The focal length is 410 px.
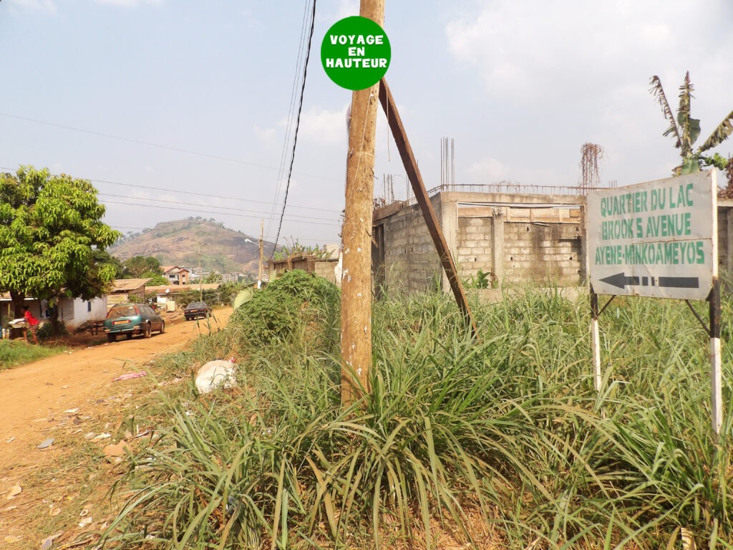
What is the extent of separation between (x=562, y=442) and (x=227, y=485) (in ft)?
6.31

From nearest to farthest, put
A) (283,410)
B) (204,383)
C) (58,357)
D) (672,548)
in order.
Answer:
(672,548), (283,410), (204,383), (58,357)

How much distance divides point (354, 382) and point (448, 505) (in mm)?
1077

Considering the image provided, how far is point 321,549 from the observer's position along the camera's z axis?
6.88 ft

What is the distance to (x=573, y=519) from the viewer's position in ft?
7.02

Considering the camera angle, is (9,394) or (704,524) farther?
(9,394)

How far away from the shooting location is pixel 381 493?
8.21 ft

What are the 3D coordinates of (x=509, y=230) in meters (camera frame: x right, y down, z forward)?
(3.46, -1.07, 10.02)

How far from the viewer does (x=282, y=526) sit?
2168mm

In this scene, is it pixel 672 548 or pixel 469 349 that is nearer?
pixel 672 548

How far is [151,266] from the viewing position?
5459 cm

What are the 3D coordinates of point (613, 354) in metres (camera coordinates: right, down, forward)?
(2.15, 0.69, 3.59)

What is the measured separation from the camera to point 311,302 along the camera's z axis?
6.29 m

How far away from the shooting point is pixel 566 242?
34.2 feet

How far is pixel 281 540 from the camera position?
7.07 ft

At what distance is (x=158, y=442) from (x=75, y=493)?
2.96ft

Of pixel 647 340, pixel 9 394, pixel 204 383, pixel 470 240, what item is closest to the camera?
pixel 647 340

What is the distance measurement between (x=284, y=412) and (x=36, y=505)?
7.11ft

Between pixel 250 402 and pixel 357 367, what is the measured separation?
0.85m

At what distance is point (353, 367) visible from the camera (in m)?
3.08

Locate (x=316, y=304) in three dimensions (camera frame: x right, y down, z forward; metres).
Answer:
(-0.76, 0.45, 6.20)

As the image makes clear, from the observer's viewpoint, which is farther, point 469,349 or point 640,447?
point 469,349

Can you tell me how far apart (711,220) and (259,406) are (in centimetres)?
330
